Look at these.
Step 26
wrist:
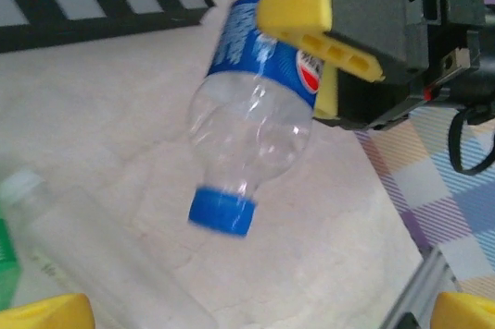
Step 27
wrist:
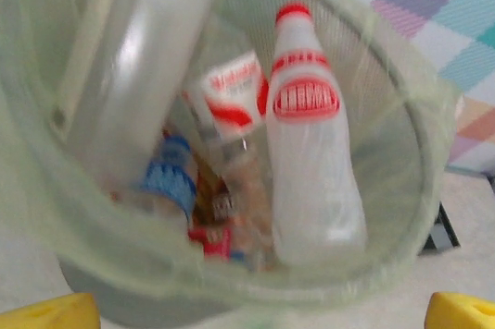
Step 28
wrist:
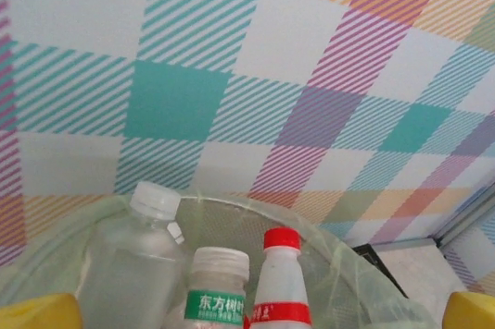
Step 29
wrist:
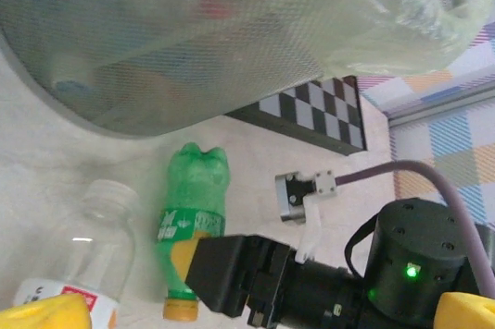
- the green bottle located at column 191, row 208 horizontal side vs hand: left
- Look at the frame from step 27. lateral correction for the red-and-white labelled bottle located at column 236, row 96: left
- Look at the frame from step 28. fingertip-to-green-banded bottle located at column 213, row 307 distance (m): 0.149
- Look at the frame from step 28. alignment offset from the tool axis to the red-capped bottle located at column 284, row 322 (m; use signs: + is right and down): 0.017, 0.130
